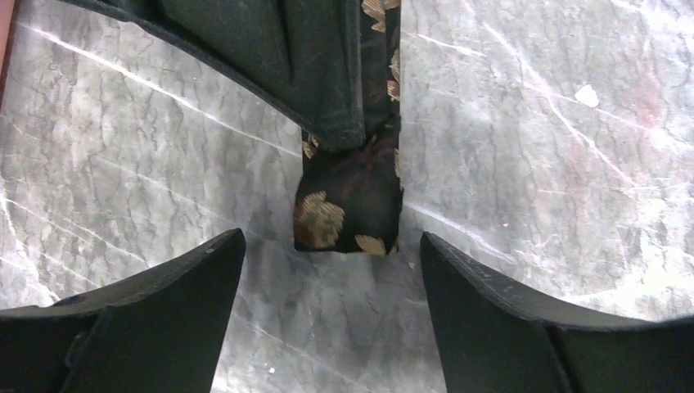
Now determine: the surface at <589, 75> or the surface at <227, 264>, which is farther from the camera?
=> the surface at <589, 75>
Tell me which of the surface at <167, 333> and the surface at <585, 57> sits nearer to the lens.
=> the surface at <167, 333>
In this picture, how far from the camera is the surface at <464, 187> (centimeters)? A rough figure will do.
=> 16 centimetres
